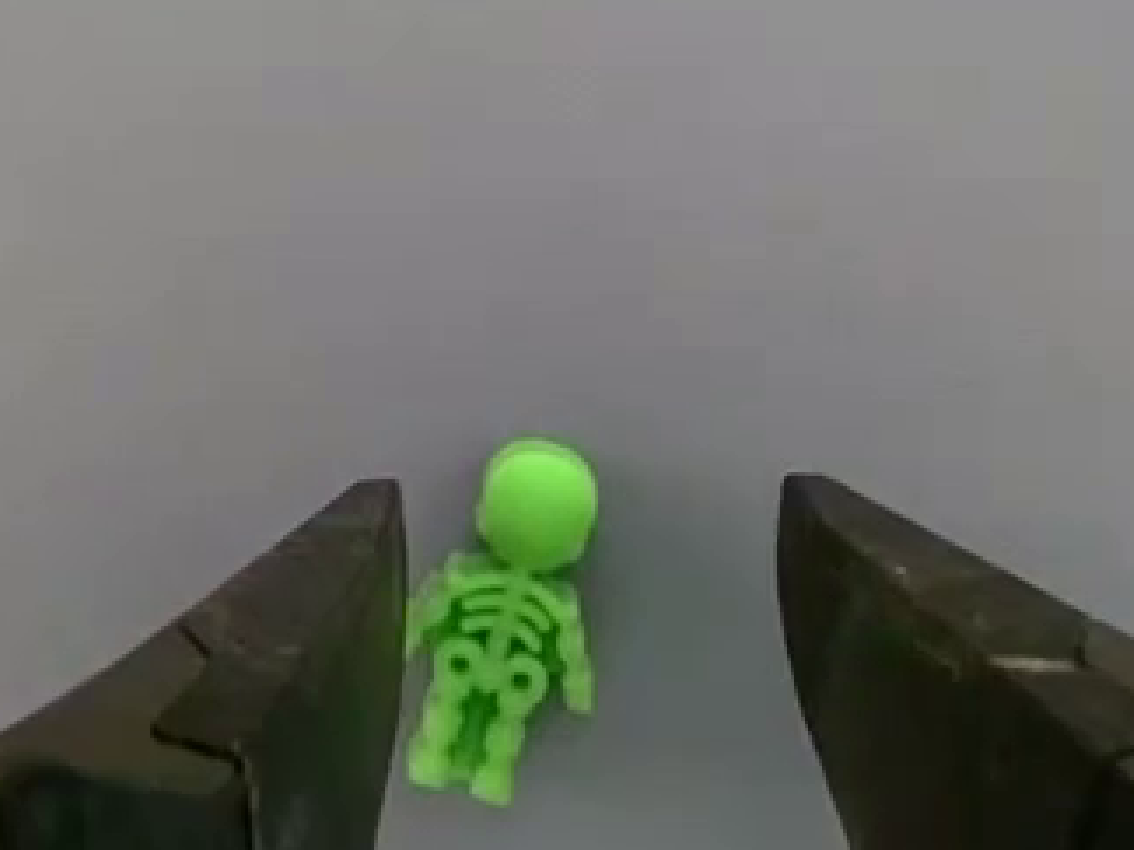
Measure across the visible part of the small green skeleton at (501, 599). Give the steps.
True size ~ 3.4 cm
Endpoints: (498, 802), (504, 449)
Size in pixels = sqrt((504 - 498)**2 + (802 - 449)**2) = 353 px
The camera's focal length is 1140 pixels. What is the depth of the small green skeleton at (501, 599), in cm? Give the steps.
Distance = focal length * true size / size in pixels = 1140 * 3.4 / 353 = 11.0 cm
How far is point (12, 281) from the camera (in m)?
0.119
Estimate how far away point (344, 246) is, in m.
0.119
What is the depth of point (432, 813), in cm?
11.9
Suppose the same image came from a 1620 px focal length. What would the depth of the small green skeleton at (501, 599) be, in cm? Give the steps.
Distance = focal length * true size / size in pixels = 1620 * 3.4 / 353 = 15.6 cm
